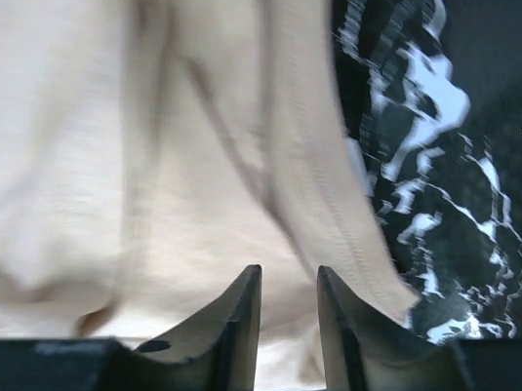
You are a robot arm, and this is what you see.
Left or right: which way must the jaws travel to line up with the tan cloth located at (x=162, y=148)? -> Left.
tcp to the tan cloth along the approach axis, how far
Measure in inches. -> About 2.2 in.
